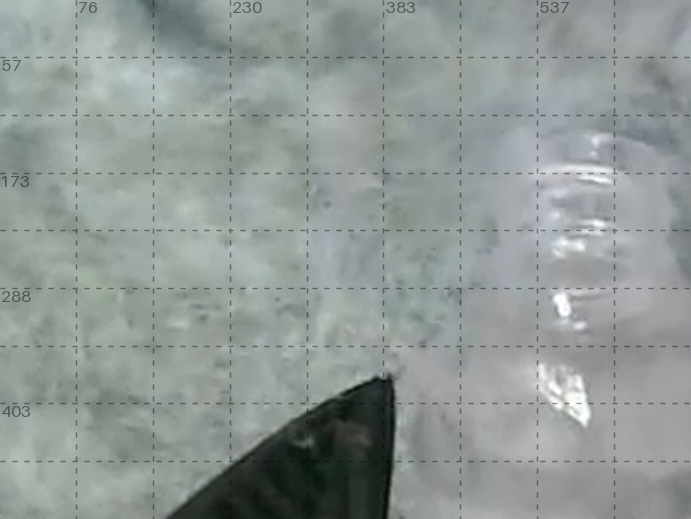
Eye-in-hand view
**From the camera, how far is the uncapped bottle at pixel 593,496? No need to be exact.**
136 millimetres.

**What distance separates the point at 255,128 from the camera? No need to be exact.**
135 millimetres.

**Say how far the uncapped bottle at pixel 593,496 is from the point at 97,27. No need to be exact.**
85 millimetres.

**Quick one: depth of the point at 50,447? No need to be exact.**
158 millimetres.

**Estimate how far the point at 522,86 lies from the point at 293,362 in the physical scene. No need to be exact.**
49 millimetres.

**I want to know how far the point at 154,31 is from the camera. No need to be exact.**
131 millimetres.

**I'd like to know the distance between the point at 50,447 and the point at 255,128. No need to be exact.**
57 millimetres.

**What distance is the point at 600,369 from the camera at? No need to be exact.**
131 millimetres.

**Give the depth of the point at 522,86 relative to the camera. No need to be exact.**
127 millimetres.

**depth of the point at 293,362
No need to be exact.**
147 millimetres.

